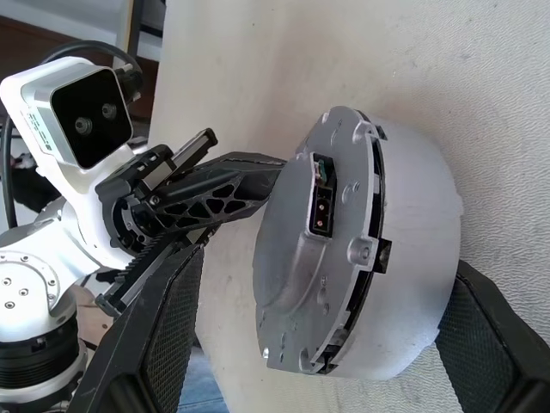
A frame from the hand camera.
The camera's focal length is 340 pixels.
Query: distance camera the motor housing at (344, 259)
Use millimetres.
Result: 79 millimetres.
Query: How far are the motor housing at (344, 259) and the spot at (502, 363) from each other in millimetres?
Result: 35 millimetres.
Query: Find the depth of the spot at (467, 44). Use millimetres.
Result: 112 millimetres.
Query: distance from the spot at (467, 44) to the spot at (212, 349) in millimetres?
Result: 249 millimetres.
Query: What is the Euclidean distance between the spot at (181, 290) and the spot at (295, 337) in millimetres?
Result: 36 millimetres.
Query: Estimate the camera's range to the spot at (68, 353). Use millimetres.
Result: 245 millimetres.
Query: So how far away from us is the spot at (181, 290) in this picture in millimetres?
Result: 80 millimetres.
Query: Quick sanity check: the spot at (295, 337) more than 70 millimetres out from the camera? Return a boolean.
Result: True
